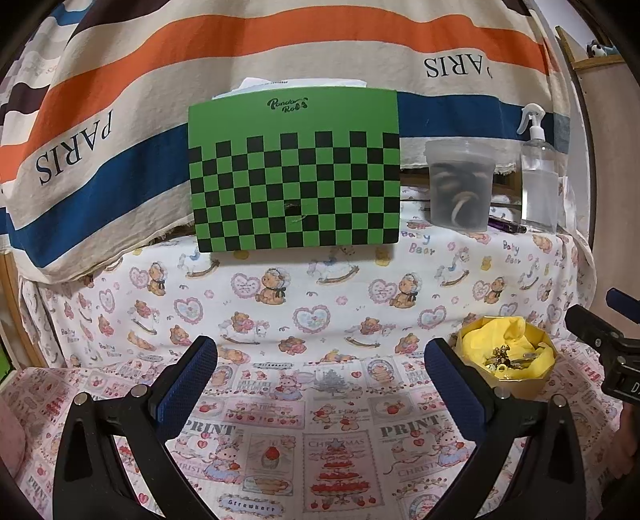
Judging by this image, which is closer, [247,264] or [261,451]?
[261,451]

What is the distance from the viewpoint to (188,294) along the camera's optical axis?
229 mm

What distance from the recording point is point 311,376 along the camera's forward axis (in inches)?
9.45

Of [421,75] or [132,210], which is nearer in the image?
[132,210]

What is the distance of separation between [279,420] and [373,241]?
0.575 feet

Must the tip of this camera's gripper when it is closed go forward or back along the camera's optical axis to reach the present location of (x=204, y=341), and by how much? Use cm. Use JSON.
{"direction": "back", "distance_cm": 3.4}

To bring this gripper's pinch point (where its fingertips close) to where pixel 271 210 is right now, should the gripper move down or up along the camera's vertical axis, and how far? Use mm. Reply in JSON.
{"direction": "up", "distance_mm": 79}

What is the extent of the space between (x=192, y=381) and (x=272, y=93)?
0.636 feet

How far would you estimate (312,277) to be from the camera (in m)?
0.229

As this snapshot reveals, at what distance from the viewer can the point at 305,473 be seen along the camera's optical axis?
0.434ft

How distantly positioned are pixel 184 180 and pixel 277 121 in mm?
137

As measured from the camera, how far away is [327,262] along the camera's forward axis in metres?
0.226

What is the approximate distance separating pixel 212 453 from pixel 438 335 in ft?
0.865

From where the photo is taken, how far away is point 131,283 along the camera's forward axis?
224 mm

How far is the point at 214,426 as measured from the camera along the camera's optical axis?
0.166 m

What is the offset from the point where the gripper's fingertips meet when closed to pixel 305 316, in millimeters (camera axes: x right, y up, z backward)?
(-13, -14, -109)

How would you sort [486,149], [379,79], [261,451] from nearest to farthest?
[261,451] → [486,149] → [379,79]

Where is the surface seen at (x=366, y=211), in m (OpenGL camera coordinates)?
(0.038, 0.045, -0.190)

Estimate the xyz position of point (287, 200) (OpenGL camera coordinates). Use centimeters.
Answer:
(-2.4, 5.2, -18.5)

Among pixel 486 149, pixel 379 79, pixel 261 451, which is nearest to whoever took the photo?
pixel 261 451

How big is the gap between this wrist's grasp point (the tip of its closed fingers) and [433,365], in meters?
0.063

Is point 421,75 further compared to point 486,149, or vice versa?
point 421,75

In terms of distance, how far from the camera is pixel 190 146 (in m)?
0.166

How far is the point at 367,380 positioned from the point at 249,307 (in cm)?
14.1

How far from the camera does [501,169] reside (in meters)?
0.268

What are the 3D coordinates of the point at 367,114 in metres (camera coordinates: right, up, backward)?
(0.038, 0.118, -0.162)

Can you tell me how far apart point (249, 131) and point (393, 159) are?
11.5cm
